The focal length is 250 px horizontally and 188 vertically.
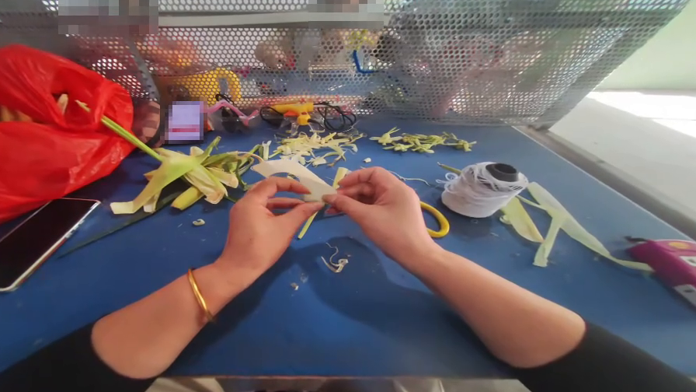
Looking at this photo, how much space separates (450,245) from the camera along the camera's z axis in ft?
1.20

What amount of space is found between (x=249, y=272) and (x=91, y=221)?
29.1cm

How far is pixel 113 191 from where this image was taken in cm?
33.0

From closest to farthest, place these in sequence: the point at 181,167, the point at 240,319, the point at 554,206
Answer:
the point at 240,319
the point at 181,167
the point at 554,206

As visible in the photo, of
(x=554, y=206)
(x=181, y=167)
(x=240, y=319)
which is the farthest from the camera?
(x=554, y=206)

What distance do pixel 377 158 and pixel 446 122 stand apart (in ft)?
0.92

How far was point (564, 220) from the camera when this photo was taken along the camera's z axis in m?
0.43

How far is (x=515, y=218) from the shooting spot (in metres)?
0.41

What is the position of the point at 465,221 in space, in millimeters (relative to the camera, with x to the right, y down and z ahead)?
(162, 47, 406)

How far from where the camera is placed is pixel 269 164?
21.8 centimetres

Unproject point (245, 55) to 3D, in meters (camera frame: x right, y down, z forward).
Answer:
(-0.392, -0.723, 0.866)

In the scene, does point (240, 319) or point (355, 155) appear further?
point (355, 155)

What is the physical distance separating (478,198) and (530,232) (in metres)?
0.10

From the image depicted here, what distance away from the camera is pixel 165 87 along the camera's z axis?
468 mm

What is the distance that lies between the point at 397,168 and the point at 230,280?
15.24 inches

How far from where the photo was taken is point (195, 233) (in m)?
0.30

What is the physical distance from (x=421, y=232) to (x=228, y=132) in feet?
1.54

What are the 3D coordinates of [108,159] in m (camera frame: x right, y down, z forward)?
(-0.339, -0.068, 0.282)

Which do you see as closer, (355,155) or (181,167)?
(181,167)

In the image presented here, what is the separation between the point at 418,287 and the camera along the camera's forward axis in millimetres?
306

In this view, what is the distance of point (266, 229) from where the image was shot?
0.21 m

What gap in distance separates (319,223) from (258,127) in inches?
13.90
